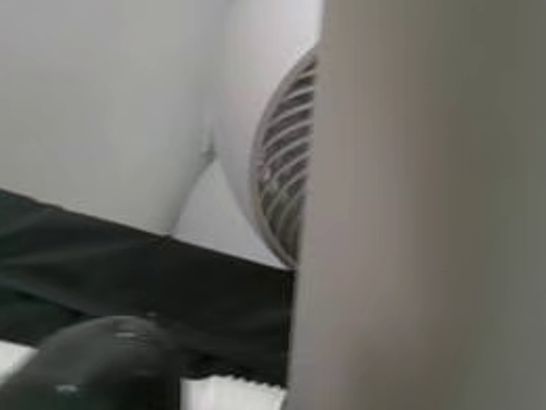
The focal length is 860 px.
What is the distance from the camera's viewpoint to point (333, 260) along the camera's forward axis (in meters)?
0.067

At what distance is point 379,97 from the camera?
0.061 m

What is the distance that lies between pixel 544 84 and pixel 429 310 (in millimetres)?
18

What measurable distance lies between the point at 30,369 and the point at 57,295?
0.428 meters

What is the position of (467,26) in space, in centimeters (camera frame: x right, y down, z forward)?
(1.3, -1.2, 5.7)

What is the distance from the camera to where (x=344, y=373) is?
6.9cm

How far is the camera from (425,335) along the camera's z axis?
0.208ft

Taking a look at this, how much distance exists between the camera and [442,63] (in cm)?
5.8

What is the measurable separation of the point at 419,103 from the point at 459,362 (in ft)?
0.064

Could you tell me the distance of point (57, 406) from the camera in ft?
0.232

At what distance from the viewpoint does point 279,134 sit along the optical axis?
530mm

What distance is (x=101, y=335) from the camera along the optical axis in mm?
91

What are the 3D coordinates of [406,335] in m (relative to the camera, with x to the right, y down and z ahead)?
(0.010, 0.010, 0.064)

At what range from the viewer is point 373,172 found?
0.063 metres

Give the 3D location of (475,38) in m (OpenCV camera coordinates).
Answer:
(0.013, -0.011, 0.057)
